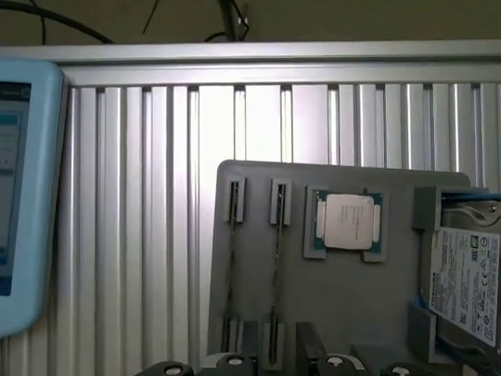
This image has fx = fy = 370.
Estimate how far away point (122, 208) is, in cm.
31.1
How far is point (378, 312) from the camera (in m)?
0.294
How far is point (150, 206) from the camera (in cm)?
31.2
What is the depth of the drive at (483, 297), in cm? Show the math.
Actual size ≈ 10.6 cm
Endpoints: (483, 194), (483, 374)
Apparent size = 374 − 194 = 180 px
Distance = focal length × actual size / apparent size = 370 × 10.6 / 180 = 21.8 cm
